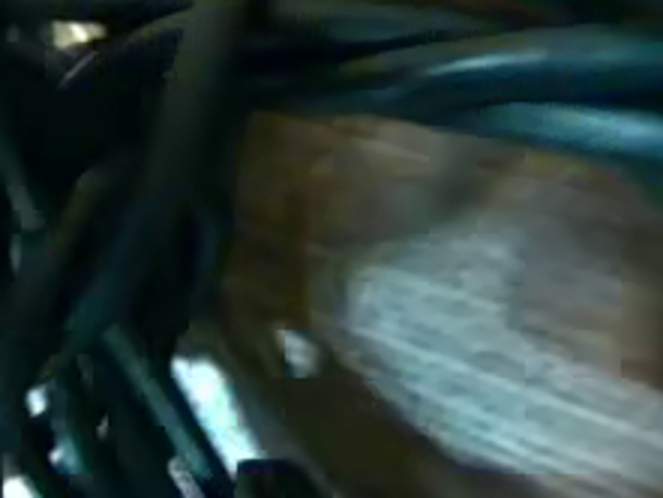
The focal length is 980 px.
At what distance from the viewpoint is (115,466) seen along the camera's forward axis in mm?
122

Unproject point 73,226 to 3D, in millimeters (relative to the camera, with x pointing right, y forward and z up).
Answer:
(-30, 110, 2)

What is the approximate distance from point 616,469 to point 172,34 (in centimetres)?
6.8

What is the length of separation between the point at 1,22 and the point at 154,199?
3.0 centimetres

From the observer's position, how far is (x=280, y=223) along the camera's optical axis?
0.129 meters

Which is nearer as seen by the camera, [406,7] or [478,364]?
[406,7]

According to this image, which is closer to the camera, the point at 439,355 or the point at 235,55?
the point at 235,55

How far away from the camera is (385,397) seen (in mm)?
128

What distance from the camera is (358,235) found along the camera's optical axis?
12.4 cm

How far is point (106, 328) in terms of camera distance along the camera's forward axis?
0.114 meters

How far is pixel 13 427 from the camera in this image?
0.371 feet

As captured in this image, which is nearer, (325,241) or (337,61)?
(337,61)

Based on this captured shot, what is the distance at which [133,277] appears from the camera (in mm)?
109

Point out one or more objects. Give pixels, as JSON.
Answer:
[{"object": "cables", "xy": [532, 94]}]

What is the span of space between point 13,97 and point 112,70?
0.49 inches

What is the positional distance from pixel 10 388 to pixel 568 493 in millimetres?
64

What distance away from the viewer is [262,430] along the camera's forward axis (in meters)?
0.139

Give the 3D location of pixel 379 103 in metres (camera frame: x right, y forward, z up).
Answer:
(0.004, 0.100, 0.015)
